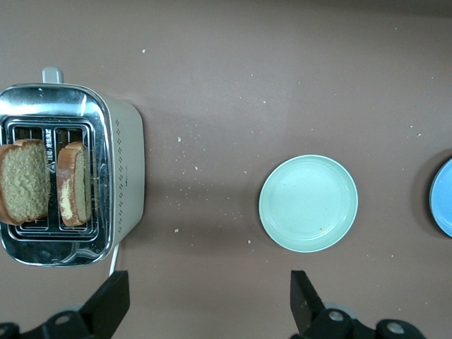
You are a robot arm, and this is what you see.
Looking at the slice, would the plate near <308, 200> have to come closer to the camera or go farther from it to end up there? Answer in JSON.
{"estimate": "closer"}
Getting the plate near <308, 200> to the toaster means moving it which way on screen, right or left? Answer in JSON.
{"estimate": "left"}
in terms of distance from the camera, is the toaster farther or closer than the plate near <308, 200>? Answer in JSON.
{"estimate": "closer"}
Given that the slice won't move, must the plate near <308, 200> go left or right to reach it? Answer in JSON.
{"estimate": "left"}
